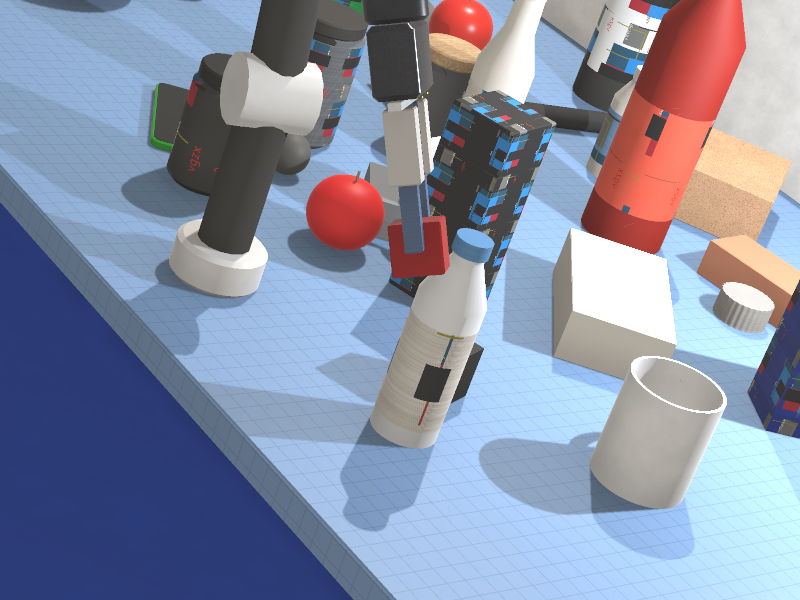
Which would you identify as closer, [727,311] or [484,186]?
[484,186]

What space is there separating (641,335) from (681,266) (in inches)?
12.25

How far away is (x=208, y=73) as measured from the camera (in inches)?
72.48

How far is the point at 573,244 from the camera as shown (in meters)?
1.936

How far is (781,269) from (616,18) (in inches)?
18.43

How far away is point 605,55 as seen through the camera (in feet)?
7.976

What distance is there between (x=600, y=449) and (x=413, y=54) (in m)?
0.447

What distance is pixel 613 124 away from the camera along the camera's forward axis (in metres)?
2.229

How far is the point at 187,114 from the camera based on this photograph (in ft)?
6.117

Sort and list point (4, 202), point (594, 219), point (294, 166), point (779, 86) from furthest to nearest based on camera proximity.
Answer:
point (779, 86)
point (594, 219)
point (294, 166)
point (4, 202)

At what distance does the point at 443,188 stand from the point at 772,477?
1.243 feet

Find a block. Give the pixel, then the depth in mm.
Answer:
[422,260], 1399 mm

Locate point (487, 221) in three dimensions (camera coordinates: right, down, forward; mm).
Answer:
(77, -69, 1794)

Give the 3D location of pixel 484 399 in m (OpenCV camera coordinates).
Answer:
(0.071, 0.083, 1.717)

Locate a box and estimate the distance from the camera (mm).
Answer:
(732, 187), 2188 mm

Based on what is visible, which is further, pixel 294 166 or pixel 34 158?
pixel 294 166

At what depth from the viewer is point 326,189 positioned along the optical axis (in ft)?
6.067

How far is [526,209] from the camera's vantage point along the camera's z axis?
2.108 m

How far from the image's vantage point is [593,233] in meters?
2.102
